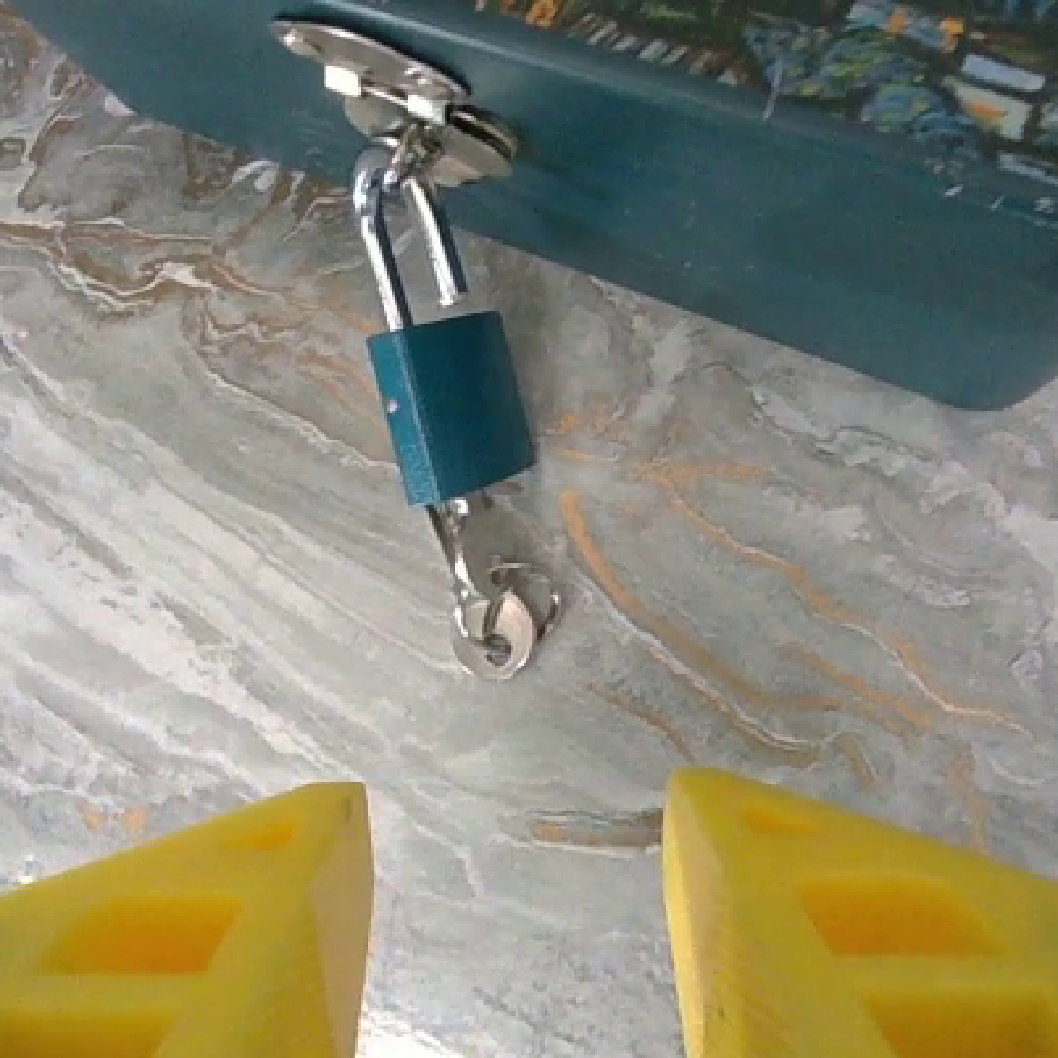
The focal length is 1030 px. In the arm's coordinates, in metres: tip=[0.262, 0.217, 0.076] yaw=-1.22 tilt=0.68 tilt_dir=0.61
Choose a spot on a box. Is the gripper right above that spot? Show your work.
Box: at (767, 201)
Spot straight below the gripper: (602, 761)
Offset right in the image ≈ 0.026 m
Offset up in the image ≈ 0.060 m
Image right, in the arm's axes = (cos(yaw), sin(yaw)) = (cos(-1.22), sin(-1.22)) = (0.344, -0.939)
Image up, in the arm's axes = (-sin(yaw), cos(yaw)) = (0.939, 0.344)
Move = offset right × image right + offset up × image up = 0.026 × (0.344, -0.939) + 0.060 × (0.939, 0.344) = (0.065, -0.004) m
Target = tip + move = (0.262, 0.217) + (0.065, -0.004) = (0.327, 0.213) m
Length of the move = √(0.065² + (-0.004)²) = 0.065 m
Lined up (within 0.02 m)? 0.065 ≥ 0.02, so no
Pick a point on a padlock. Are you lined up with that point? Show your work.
Padlock: at (448, 401)
Spot straight below the gripper: (602, 761)
Offset right in the image ≈ -0.017 m
Offset up in the image ≈ 0.051 m
Image right, in the arm's axes = (cos(yaw), sin(yaw)) = (cos(-1.22), sin(-1.22)) = (0.344, -0.939)
Image up, in the arm's axes = (-sin(yaw), cos(yaw)) = (0.939, 0.344)
Move = offset right × image right + offset up × image up = -0.017 × (0.344, -0.939) + 0.051 × (0.939, 0.344) = (0.042, 0.034) m
Target = tip + move = (0.262, 0.217) + (0.042, 0.034) = (0.304, 0.251) m
Length of the move = √(0.042² + 0.034²) = 0.054 m
Lined up (within 0.02 m)? 0.054 ≥ 0.02, so no
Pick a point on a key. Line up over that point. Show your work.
Key: at (496, 609)
Spot straight below the gripper: (602, 761)
Offset right in the image ≈ -0.016 m
Offset up in the image ≈ 0.023 m
Image right, in the arm's axes = (cos(yaw), sin(yaw)) = (cos(-1.22), sin(-1.22)) = (0.344, -0.939)
Image up, in the arm's axes = (-sin(yaw), cos(yaw)) = (0.939, 0.344)
Move = offset right × image right + offset up × image up = -0.016 × (0.344, -0.939) + 0.023 × (0.939, 0.344) = (0.016, 0.023) m
Target = tip + move = (0.262, 0.217) + (0.016, 0.023) = (0.278, 0.240) m
Length of the move = √(0.016² + 0.023²) = 0.028 m
Lined up to begin with (within 0.02 m)? 0.028 ≥ 0.02, so no
